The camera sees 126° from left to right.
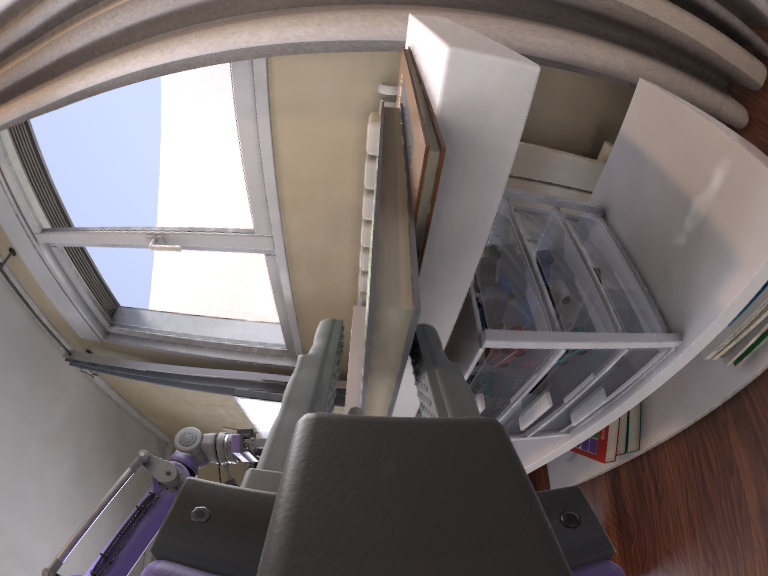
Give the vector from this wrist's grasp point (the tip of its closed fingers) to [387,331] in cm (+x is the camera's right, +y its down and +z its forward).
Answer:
(0.4, -1.0, -5.6)

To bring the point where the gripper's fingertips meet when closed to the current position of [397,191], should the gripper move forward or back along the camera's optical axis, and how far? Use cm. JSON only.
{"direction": "back", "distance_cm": 2.0}

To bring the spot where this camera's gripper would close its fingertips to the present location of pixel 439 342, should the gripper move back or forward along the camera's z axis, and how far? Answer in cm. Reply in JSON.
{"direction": "back", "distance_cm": 2.0}

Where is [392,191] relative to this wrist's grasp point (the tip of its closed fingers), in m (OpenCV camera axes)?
(0.007, -0.065, -0.021)

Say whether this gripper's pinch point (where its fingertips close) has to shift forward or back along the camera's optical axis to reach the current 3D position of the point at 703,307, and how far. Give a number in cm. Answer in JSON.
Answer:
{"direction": "forward", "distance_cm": 8.9}

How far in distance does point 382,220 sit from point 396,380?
6.2 centimetres

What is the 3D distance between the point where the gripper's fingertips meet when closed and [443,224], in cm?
6.5

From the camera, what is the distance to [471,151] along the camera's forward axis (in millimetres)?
142

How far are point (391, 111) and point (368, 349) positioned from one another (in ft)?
0.59

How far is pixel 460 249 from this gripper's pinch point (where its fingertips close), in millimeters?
66

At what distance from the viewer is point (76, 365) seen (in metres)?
1.41

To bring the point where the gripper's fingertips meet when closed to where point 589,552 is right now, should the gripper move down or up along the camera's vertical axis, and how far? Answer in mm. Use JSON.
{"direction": "down", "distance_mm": 23}

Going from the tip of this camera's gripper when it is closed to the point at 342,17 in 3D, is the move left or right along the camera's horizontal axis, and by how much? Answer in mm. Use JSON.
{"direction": "left", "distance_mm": 56}

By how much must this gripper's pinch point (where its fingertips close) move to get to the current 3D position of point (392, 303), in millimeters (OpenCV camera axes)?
(6, -19, -63)

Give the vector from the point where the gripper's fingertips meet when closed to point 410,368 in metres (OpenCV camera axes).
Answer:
(0.025, 0.043, 0.115)

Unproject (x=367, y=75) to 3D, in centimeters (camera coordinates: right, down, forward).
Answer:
(-3.3, -42.1, 60.2)

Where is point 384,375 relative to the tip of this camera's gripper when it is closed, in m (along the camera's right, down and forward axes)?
(0.003, 0.010, -0.034)

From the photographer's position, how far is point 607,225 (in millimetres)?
434

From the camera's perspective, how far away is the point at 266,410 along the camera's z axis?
1.22 m
